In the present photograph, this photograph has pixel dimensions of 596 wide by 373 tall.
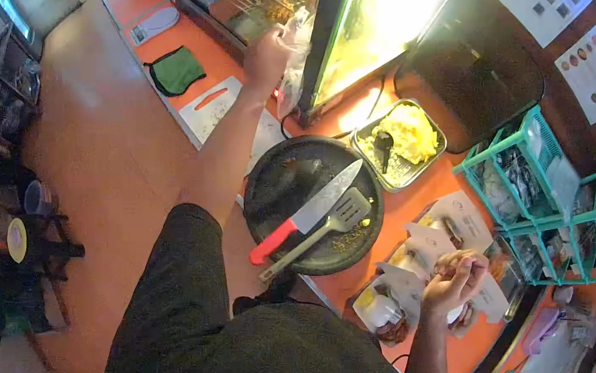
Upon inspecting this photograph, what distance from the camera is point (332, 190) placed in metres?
0.625

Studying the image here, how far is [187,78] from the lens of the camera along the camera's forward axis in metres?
0.714

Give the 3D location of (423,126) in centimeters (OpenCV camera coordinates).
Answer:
(40.7, -19.5, 74.6)

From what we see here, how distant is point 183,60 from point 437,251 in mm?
950

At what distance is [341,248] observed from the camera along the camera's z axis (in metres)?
0.610

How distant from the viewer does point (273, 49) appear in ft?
1.230

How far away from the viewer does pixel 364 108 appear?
82.4 centimetres

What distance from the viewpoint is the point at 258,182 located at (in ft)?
1.982

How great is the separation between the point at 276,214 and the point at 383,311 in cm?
37.1

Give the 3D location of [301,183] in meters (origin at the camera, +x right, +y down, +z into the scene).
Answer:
(0.009, -0.008, 0.605)

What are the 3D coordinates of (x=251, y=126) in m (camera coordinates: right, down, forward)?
(-0.073, -0.093, 0.389)

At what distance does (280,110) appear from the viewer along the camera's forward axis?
573mm

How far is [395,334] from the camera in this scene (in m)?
0.568

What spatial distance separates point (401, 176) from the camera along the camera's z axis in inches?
28.08
